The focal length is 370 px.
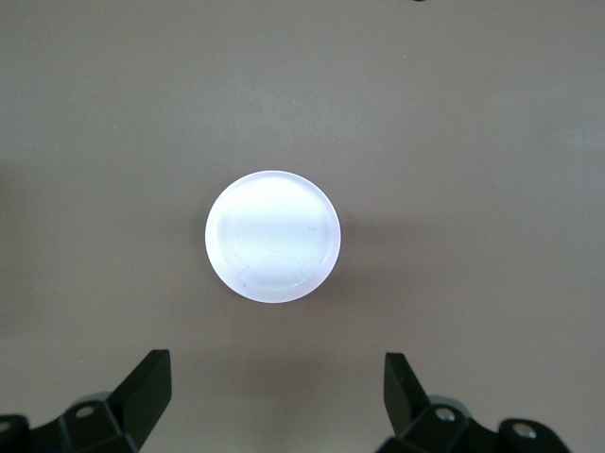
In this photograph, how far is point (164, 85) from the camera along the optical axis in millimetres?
477

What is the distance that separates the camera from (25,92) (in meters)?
0.473

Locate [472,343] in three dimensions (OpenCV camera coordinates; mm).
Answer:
(253, 174, 550)

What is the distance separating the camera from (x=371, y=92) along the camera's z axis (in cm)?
48.7

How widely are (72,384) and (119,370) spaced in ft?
0.248

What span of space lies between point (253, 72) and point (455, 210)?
0.335 metres

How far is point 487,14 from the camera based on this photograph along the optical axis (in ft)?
1.555

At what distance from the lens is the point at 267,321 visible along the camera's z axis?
537 mm

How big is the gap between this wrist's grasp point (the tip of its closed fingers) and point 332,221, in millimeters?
350

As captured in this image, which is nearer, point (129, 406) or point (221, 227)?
point (129, 406)

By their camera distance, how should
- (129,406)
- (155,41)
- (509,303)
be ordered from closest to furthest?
(129,406) < (155,41) < (509,303)

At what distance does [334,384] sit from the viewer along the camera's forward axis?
1.825 ft

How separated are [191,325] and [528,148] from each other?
542 mm

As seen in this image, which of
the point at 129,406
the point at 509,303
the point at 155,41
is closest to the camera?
the point at 129,406

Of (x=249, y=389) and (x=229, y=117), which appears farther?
(x=249, y=389)

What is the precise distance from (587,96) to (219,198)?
1.703 ft

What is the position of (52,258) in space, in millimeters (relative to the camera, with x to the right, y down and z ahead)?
(-357, 43, 512)

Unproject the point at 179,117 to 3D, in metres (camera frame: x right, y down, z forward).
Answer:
(-0.167, -0.147, 0.485)

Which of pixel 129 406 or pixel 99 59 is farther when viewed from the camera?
pixel 99 59

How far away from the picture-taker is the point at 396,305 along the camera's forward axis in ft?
1.765

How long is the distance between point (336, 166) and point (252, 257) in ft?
0.562

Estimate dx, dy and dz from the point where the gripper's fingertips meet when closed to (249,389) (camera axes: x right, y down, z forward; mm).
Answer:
(-74, 186, 390)

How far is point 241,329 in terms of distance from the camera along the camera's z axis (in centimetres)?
53.8

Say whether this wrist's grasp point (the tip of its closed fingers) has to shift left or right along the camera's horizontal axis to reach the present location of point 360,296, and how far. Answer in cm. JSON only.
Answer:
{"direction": "right", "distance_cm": 9.2}

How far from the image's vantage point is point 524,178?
1.680ft

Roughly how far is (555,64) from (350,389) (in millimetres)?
543

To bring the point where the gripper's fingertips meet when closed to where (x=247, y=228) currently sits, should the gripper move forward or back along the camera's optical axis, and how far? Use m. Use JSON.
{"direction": "forward", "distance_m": 0.344}
